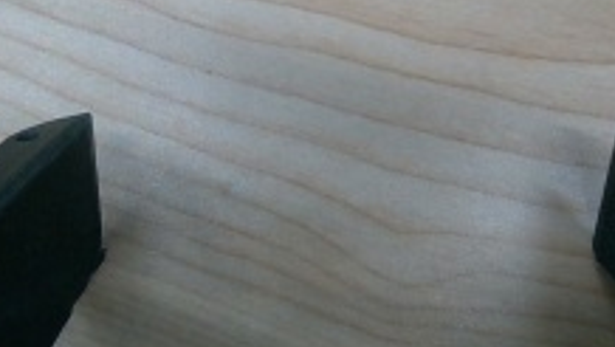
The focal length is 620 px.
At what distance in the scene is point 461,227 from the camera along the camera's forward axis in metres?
0.107

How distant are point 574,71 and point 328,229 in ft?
0.187

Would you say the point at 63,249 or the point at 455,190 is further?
the point at 455,190

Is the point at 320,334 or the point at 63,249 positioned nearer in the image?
the point at 63,249

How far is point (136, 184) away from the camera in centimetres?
10.8

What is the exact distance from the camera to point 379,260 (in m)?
0.104

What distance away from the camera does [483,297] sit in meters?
0.103

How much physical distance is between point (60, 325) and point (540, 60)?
0.096 metres

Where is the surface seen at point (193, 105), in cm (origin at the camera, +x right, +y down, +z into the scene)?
(-2.1, -1.3, 11.4)

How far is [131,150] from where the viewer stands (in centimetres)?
11.0

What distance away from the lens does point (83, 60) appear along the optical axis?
0.116 meters

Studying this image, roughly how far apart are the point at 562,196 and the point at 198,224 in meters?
0.063

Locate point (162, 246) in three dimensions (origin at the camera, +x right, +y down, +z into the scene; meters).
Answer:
(-0.025, 0.012, 0.104)

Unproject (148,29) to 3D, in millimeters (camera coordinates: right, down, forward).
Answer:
(-32, -29, 119)

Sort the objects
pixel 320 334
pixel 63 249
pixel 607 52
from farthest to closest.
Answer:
pixel 607 52 > pixel 320 334 > pixel 63 249

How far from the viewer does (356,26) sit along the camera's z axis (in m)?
0.120

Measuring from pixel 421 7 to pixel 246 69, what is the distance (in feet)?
0.124

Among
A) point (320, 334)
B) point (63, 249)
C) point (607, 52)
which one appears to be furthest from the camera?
point (607, 52)

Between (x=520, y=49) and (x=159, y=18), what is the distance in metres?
0.072

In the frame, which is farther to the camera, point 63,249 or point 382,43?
point 382,43

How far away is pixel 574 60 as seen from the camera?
0.119 m

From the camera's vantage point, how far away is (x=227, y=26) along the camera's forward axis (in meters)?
0.120

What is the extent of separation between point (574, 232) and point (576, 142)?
17mm
